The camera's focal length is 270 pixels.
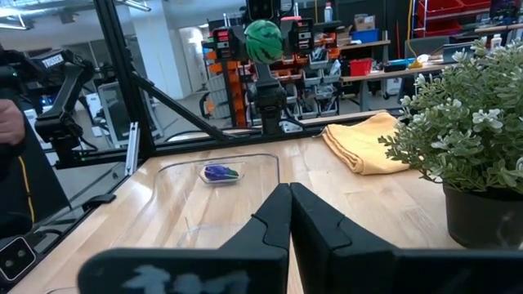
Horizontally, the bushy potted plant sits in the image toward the right.
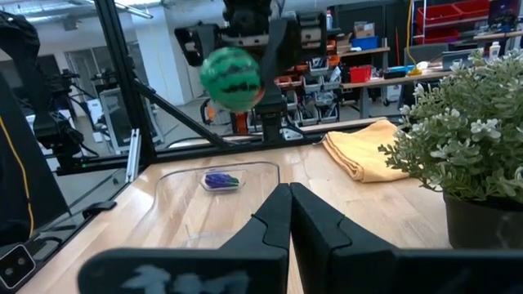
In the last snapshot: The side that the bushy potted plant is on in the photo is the right.
